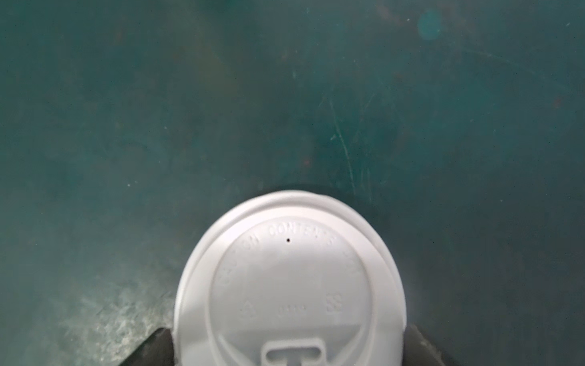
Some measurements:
the camera and the white plastic lid @ (x=290, y=289) less than 7 cm apart? Yes or no?
=> No.
Give the depth of point (x=414, y=286) relative to the camera. Use cm.
=> 11.9 cm.
Where along the depth axis is point (x=225, y=231), counting from the camera? Use cm.
=> 10.3 cm.
